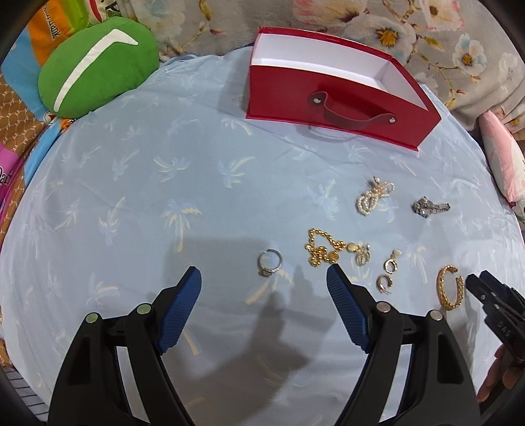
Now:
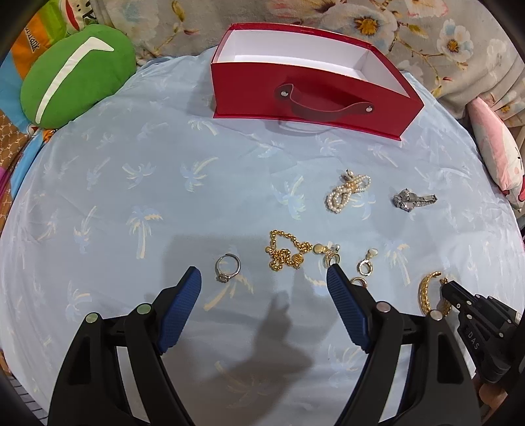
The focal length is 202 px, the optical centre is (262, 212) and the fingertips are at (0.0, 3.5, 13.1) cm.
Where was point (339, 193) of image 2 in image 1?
[367, 198]
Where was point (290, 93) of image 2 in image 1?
[325, 101]
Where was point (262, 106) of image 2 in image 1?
[294, 111]
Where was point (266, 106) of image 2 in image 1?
[297, 111]
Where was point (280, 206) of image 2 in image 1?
[316, 207]
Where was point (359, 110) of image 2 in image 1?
[384, 121]
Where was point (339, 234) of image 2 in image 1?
[369, 235]
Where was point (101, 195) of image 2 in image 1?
[130, 186]
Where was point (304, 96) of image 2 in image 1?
[336, 104]
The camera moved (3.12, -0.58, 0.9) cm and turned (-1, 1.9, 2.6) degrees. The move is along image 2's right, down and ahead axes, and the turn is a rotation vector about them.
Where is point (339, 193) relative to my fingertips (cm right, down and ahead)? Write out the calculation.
Same point in image 1: (367, 198)
Lens distortion: too large to triangulate
Estimated depth ≈ 20.7 cm
Right of the camera ≈ 8.3 cm
Down from the camera ≈ -2.0 cm
From the fingertips = (right, down, depth) - fingertips = (8.3, -2.0, 20.7) - (0.0, 3.5, 13.1) = (8.3, -5.5, 7.6) cm
Is that point where the fingertips would close? no
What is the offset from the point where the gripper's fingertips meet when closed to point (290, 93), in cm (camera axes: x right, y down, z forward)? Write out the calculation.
Same point in image 1: (325, 101)
Lens distortion: too large to triangulate
Estimated depth ≈ 21.3 cm
Right of the camera ≈ 3.4 cm
Down from the camera ≈ -14.4 cm
From the fingertips = (right, down, depth) - fingertips = (3.4, -14.4, 21.3) - (0.0, 3.5, 13.1) = (3.4, -17.9, 8.2) cm
Is that point where the fingertips would close? no
